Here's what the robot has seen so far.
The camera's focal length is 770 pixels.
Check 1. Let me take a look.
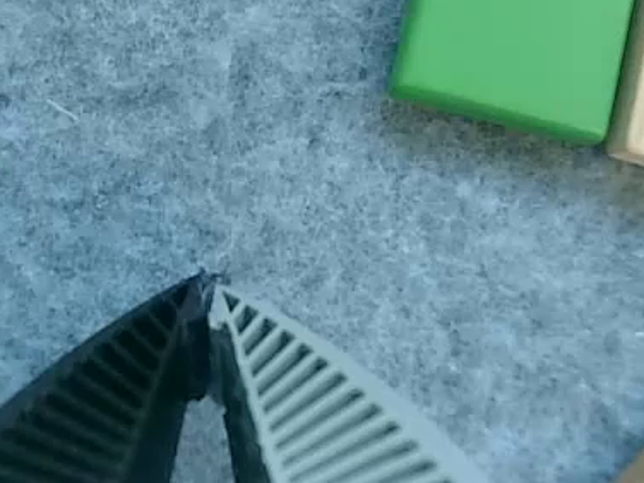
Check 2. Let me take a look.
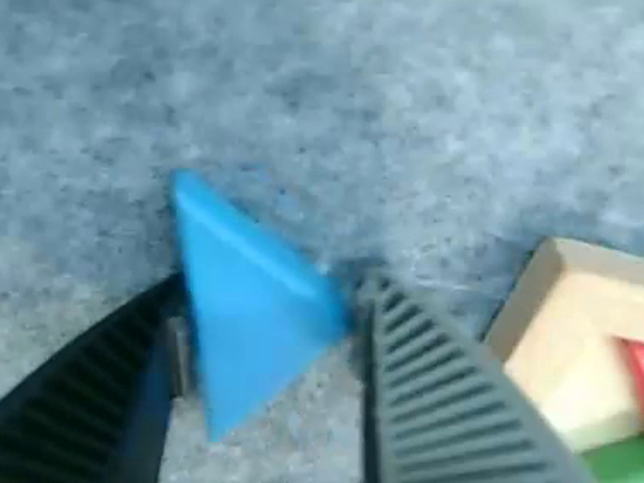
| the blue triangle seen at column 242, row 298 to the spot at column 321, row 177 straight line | 1 inch |
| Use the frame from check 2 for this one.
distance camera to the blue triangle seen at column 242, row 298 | 5 inches |
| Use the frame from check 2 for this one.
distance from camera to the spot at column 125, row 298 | 5 inches |
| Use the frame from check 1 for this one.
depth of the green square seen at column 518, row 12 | 5 inches |
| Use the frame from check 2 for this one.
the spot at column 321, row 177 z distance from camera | 5 inches |
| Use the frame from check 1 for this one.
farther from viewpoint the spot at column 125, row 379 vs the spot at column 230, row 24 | the spot at column 230, row 24 |
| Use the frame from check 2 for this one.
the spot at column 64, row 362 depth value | 4 inches |
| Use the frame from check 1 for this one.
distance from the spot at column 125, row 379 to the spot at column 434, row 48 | 3 inches |
